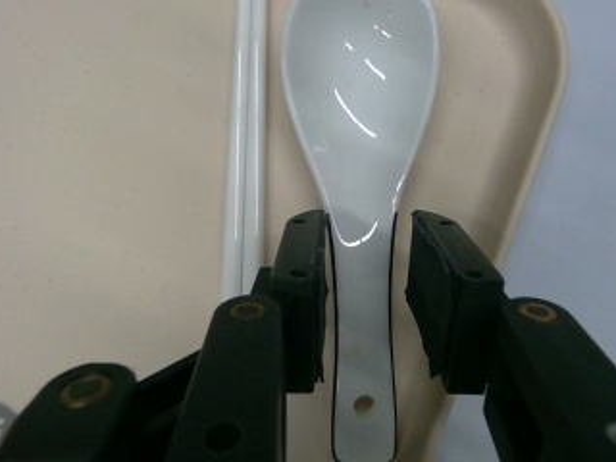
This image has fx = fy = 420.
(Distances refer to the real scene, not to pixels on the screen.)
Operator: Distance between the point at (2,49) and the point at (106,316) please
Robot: 9.1 centimeters.
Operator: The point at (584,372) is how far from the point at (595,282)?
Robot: 8.1 centimeters.
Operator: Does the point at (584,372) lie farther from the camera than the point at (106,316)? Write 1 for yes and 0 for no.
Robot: 0
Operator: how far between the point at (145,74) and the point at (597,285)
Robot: 15.2 centimeters.
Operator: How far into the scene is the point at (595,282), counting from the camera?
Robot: 11.9 centimeters.
